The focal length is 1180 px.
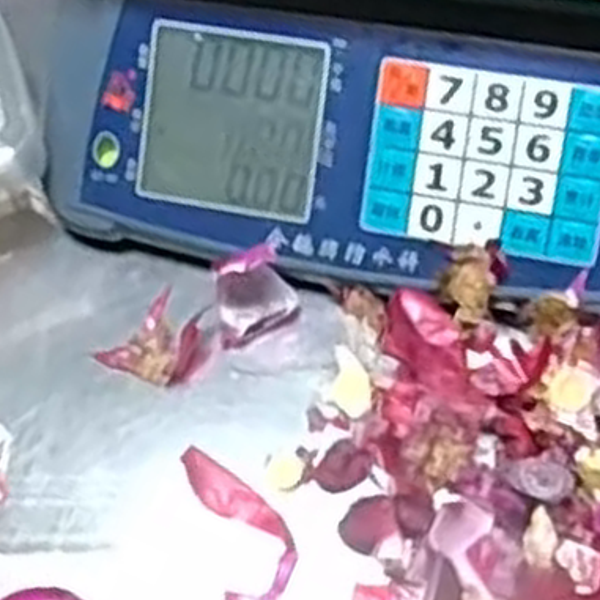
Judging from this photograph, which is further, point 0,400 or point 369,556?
point 0,400

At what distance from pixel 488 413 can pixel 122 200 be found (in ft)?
0.686

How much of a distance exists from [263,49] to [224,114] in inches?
1.46

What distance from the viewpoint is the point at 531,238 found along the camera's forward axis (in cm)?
53.4

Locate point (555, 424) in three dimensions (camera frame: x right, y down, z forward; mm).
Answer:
(113, 55, 518)

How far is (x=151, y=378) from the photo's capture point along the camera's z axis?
1.857 ft

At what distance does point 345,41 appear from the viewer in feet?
1.770

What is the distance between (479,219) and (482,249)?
0.014 meters

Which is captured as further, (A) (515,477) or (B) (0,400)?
(B) (0,400)

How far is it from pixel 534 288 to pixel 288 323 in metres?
0.120

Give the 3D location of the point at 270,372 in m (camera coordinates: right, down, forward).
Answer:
(-0.014, 0.034, 0.563)

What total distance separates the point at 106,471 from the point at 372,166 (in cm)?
18.6

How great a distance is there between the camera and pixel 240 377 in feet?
1.847

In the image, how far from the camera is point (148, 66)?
0.567 metres

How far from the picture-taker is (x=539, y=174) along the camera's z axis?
527 mm

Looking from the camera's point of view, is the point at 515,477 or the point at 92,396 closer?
the point at 515,477

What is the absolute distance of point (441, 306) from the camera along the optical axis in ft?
1.803

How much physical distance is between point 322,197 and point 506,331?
107 millimetres

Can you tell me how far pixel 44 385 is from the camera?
1.887 feet

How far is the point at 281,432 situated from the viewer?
544mm

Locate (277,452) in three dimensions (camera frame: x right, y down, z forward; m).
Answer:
(-0.010, 0.069, 0.538)
